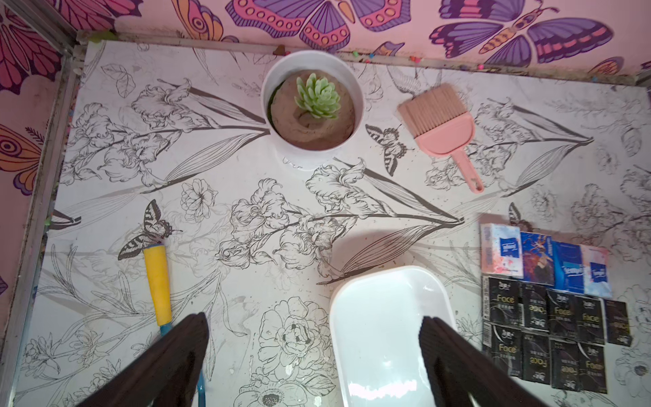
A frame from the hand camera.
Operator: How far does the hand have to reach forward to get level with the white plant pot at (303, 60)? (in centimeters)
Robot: 28.1cm.
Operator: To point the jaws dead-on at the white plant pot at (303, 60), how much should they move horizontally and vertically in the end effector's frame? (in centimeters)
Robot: 1.7cm left, 10.5cm up.
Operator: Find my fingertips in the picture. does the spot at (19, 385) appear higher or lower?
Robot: Lower.
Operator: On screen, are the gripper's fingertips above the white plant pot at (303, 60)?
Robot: No.
